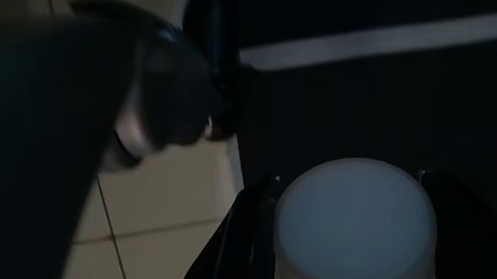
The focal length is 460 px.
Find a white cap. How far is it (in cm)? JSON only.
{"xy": [354, 218], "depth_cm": 8.9}
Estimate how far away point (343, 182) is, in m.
0.095
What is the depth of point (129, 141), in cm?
27.5
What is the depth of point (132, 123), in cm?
26.9
